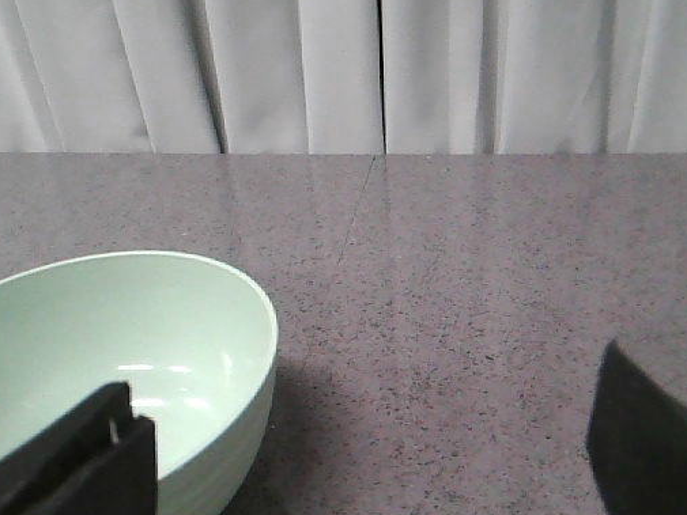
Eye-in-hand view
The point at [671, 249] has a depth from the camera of 55.1 cm.
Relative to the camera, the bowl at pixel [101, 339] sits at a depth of 41.3 cm.
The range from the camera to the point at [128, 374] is 41.7 cm.
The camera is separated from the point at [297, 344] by 47.7 cm.
